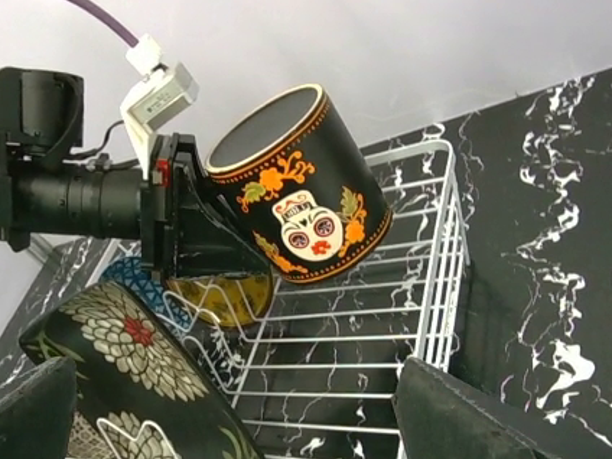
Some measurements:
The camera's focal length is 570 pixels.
**Compared with panning right, does panning the camera left carry more or less chance of the black square floral plate @ column 152, row 410 blocking the middle of the view?**
more

**To push the black square floral plate @ column 152, row 410 aside, should the gripper travel along the left or right part of the frame?**
left

